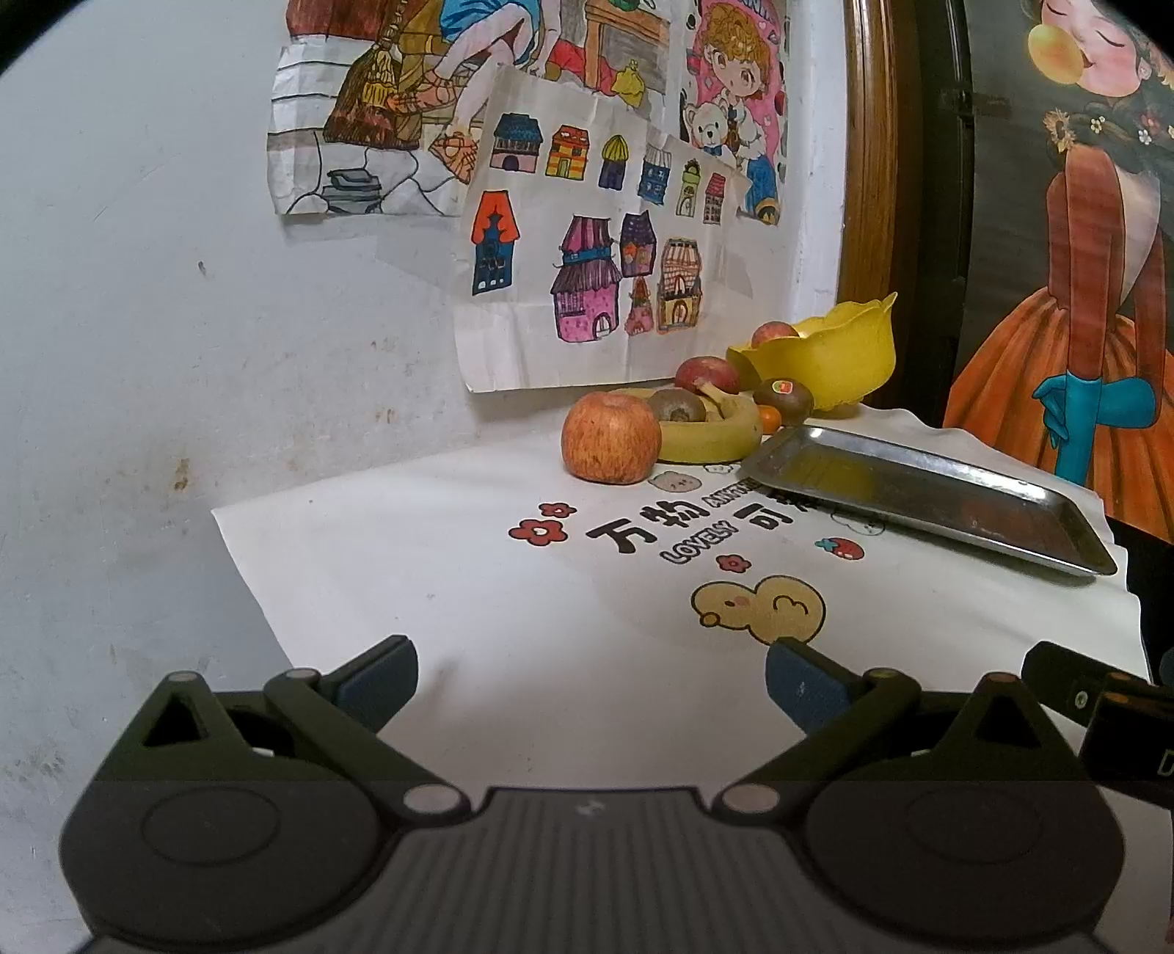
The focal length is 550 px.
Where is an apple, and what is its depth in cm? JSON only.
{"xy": [609, 432], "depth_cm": 34.8}
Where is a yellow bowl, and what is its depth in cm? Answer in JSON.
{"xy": [841, 352], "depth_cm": 52.4}
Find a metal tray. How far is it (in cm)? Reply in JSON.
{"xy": [902, 485], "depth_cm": 41.2}
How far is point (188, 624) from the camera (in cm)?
28.6
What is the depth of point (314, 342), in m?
0.300
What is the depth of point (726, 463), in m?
0.430
